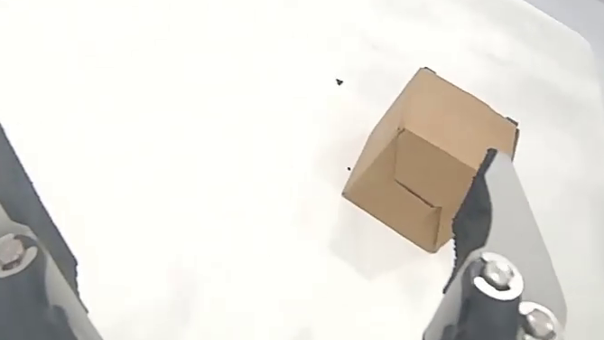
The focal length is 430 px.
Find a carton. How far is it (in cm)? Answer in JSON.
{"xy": [428, 152], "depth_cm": 26.8}
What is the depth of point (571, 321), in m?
0.317
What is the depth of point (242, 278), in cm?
25.7
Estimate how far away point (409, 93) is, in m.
0.294
